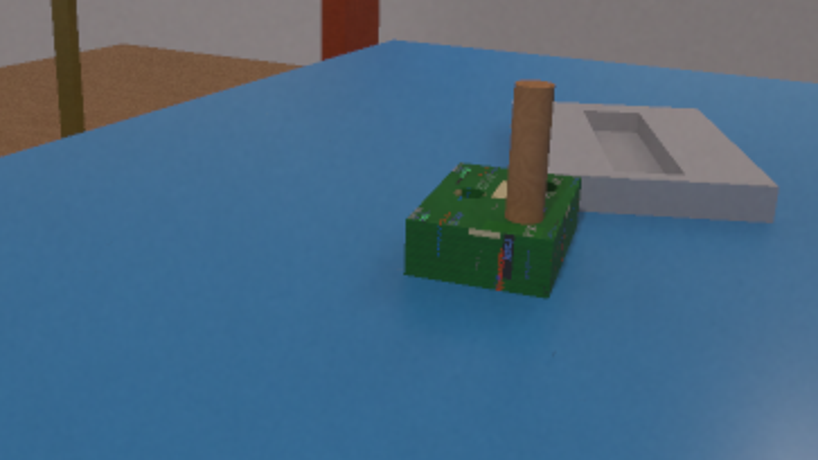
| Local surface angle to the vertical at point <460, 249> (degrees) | 0 |
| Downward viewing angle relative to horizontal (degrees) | 21 |
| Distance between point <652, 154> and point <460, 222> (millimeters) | 258 |
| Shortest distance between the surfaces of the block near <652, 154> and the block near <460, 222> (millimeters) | 20 |
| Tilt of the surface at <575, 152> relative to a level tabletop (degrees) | 0 |
